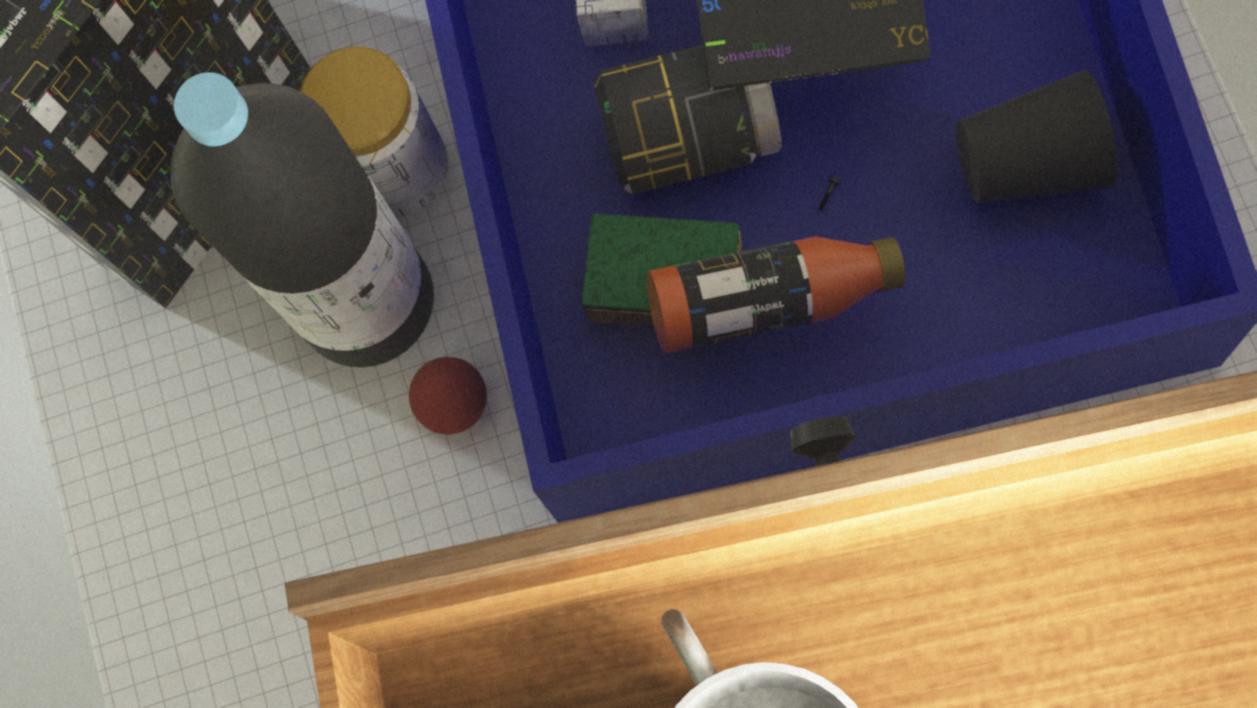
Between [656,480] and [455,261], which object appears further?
[455,261]

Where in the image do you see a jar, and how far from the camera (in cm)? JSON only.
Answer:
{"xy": [382, 124], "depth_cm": 104.8}

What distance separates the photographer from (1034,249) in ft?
3.638

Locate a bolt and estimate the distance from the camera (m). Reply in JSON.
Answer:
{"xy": [832, 184], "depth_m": 1.127}

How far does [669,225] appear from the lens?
109.7 cm

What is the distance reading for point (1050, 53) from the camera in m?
1.141

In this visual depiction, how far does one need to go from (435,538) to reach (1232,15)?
136.0cm

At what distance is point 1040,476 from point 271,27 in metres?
0.562

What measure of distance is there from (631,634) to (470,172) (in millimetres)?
323

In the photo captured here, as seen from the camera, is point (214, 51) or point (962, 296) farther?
point (962, 296)

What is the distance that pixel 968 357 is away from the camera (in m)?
1.095

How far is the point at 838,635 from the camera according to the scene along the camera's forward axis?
0.810 metres

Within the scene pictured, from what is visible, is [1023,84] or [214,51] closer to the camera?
[214,51]

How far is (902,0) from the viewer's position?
1062 mm

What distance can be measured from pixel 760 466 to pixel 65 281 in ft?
1.512

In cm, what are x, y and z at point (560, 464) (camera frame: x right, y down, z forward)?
(-3.6, 5.9, 98.2)

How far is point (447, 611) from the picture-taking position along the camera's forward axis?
2.478ft

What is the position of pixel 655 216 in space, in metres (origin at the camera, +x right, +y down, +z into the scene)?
(0.017, -0.085, 1.138)

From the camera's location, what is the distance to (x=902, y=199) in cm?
112.5
